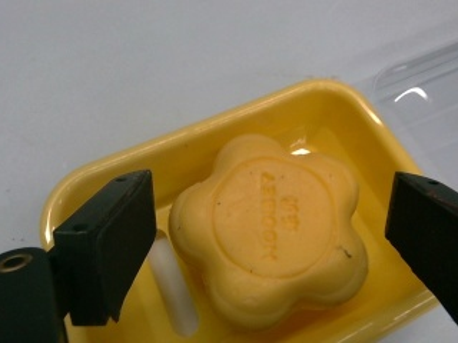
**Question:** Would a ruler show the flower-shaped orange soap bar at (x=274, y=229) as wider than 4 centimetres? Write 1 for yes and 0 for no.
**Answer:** 1

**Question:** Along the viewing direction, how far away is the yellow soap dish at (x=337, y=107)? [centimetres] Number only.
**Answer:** 12.9

